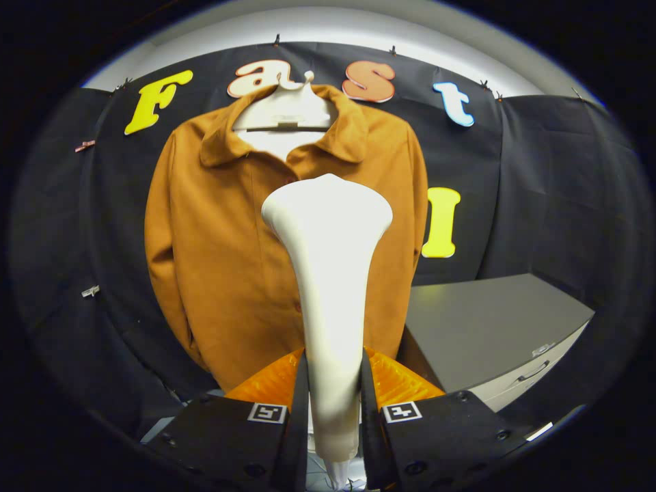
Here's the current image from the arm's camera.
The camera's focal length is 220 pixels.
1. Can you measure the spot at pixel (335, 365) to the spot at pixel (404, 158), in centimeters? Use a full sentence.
The distance separating the spot at pixel (335, 365) and the spot at pixel (404, 158) is roughly 31 cm.
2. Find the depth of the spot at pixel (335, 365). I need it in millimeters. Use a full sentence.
The camera sees the spot at pixel (335, 365) at a depth of 108 mm.
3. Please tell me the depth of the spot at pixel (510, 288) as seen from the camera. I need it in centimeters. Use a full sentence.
Measured from the camera, the spot at pixel (510, 288) is 41 cm away.
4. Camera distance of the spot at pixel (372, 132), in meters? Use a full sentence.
The distance between the lens and the spot at pixel (372, 132) is 0.28 m.
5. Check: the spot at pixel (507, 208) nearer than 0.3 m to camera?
no
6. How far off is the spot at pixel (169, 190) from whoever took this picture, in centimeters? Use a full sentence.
The z-distance from the camera to the spot at pixel (169, 190) is 25 cm.
